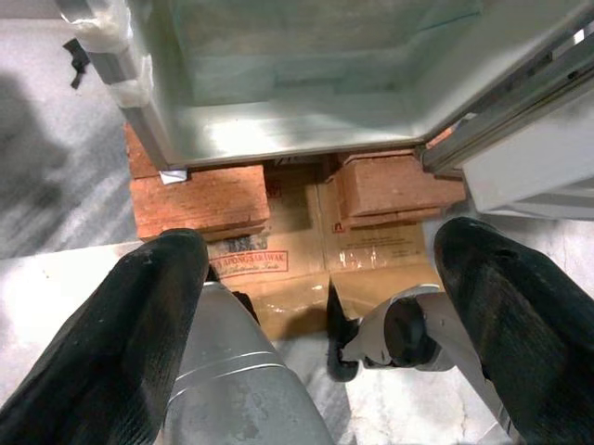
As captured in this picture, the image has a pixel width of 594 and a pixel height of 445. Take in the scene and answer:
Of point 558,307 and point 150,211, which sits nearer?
point 558,307

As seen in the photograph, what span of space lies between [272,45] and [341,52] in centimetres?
9.3

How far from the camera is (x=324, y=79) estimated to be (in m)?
0.534

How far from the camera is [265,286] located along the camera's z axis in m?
0.737

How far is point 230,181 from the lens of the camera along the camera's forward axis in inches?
22.81

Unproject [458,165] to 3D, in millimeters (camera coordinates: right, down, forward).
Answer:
(246, -88, 575)

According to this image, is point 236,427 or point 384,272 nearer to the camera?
point 236,427

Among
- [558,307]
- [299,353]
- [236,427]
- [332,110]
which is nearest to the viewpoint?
[558,307]

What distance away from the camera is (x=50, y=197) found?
2.235ft

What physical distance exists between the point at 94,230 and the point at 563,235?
3.438 ft

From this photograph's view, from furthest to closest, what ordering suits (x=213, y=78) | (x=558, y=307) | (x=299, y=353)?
1. (x=299, y=353)
2. (x=213, y=78)
3. (x=558, y=307)

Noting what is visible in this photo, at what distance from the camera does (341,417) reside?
2.401 ft

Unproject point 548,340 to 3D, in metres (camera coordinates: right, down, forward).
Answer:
(0.041, 0.020, 0.062)

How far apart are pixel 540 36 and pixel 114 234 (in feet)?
2.293

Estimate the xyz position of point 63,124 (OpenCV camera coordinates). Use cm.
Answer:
(-44.3, -18.4, 70.2)

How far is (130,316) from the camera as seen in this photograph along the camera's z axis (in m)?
0.061

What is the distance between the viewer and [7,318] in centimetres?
64.2

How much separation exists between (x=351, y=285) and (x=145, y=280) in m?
0.719

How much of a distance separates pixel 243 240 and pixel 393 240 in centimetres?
31.9

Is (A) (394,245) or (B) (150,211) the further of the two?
(A) (394,245)

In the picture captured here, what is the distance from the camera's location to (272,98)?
1.814 feet

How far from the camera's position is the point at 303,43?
17.28 inches

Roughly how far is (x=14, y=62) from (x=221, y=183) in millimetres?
494
